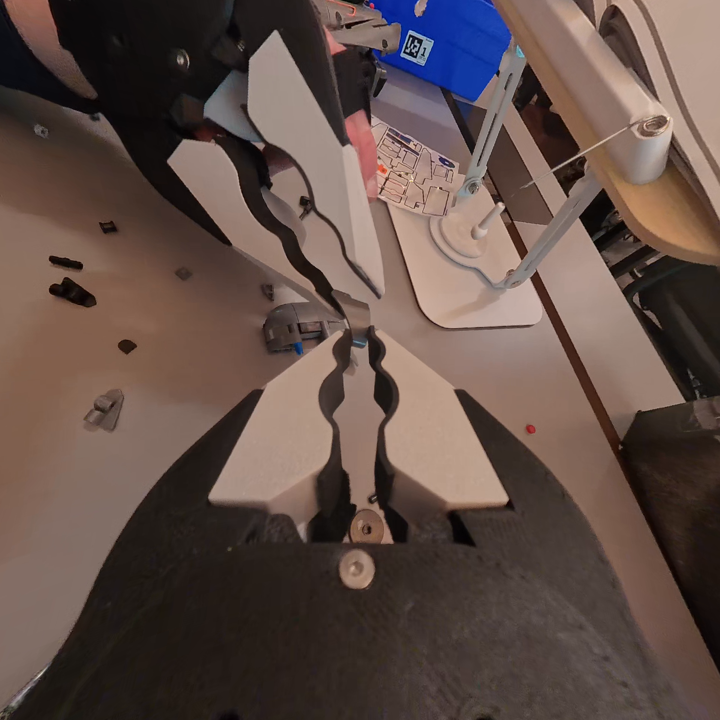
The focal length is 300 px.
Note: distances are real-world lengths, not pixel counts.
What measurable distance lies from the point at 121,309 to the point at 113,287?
0.02m

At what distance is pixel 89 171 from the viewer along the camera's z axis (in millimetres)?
231

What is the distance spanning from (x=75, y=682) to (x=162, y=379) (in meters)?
0.18

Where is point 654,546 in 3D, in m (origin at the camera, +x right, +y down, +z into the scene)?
(0.270, 0.171, 0.277)

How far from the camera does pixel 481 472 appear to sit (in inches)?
2.74

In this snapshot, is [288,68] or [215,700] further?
[288,68]

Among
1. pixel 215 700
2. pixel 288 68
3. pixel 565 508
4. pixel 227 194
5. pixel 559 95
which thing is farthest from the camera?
pixel 559 95

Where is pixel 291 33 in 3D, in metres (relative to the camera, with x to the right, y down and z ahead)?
(-0.024, -0.113, 0.104)

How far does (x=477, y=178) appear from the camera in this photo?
1.181 feet

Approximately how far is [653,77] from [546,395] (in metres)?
0.24

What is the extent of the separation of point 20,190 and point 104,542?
0.24 m

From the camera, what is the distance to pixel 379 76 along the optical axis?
38.0cm

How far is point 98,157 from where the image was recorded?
238 millimetres

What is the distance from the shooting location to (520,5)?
0.693ft

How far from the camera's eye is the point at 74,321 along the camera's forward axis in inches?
7.46

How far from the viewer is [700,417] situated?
0.893ft

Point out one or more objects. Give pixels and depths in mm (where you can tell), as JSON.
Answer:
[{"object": "unused sticker sheet", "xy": [413, 175], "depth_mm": 367}, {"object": "tiny red stud", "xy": [530, 429], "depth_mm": 277}, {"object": "pale grey table", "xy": [58, 487], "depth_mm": 158}, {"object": "blue pin", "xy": [299, 349]}]

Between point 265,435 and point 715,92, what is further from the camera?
point 715,92
